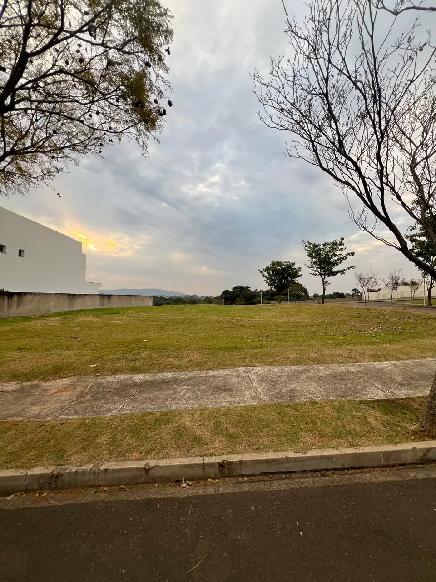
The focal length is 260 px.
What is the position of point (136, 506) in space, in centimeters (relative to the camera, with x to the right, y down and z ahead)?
(-72, 192, 232)

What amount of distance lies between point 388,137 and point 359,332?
306 inches

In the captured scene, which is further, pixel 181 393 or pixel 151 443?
pixel 181 393

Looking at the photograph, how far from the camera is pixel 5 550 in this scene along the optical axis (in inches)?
75.7

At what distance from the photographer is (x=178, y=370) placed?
572 cm

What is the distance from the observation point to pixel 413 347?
732 centimetres

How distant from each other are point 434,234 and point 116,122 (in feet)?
25.1

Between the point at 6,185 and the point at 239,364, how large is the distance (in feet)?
34.3

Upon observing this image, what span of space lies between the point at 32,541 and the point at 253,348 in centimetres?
604

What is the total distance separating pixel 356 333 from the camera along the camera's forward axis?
9.63 metres

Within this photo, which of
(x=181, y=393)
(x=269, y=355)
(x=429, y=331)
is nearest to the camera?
(x=181, y=393)

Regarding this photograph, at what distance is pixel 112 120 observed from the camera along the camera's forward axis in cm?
695

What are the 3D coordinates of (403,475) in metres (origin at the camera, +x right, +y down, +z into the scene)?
(1.93, 1.91, 2.70)

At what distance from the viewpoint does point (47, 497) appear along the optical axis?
8.13 feet

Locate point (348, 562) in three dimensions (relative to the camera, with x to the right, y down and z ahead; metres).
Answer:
(0.91, 1.89, 1.81)

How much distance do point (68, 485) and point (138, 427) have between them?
961 millimetres

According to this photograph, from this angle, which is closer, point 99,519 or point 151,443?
point 99,519

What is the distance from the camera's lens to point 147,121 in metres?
6.88

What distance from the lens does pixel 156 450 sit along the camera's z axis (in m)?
2.93

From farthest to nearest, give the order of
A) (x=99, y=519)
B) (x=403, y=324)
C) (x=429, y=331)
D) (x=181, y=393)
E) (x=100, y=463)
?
(x=403, y=324) → (x=429, y=331) → (x=181, y=393) → (x=100, y=463) → (x=99, y=519)

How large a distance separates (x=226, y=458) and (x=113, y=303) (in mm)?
23125

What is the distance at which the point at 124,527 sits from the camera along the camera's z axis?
2.11 metres

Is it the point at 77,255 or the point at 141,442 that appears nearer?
the point at 141,442
